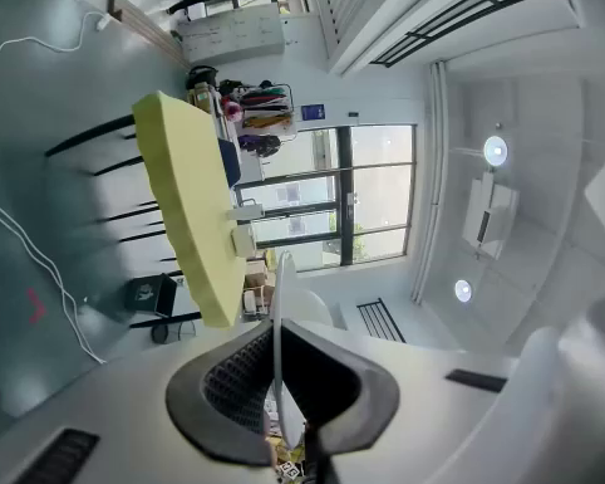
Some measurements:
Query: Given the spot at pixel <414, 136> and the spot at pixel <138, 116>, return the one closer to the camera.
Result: The spot at pixel <138, 116>
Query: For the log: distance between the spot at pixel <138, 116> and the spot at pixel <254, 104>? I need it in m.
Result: Approximately 2.87 metres
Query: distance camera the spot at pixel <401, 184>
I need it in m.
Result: Approximately 4.57 metres
